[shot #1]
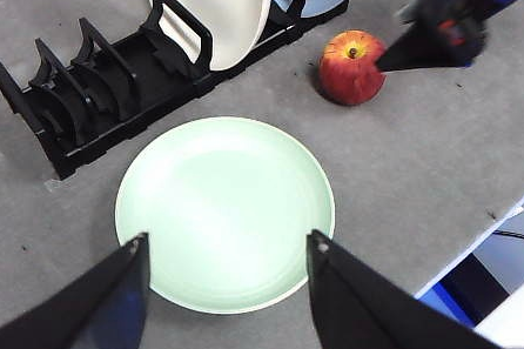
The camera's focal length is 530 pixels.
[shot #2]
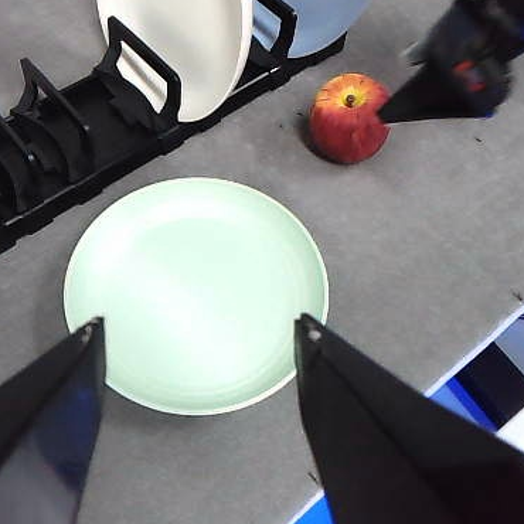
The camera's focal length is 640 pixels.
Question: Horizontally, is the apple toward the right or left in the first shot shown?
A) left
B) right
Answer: B

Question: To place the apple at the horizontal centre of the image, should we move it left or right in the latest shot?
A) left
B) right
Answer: A

